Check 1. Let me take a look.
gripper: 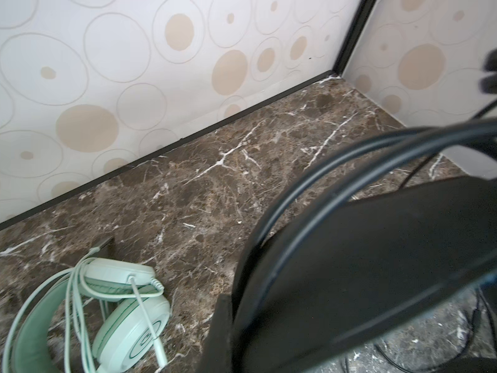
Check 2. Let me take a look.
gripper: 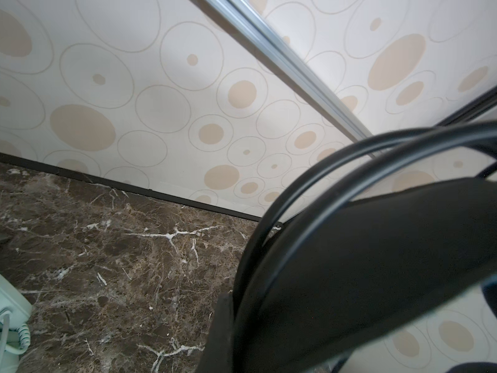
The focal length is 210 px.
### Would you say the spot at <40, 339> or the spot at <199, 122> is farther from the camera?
spot at <199, 122>

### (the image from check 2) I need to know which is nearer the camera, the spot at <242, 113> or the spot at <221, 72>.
spot at <221, 72>

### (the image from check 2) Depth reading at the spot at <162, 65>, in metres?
0.338

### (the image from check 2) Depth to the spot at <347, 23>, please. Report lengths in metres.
0.355

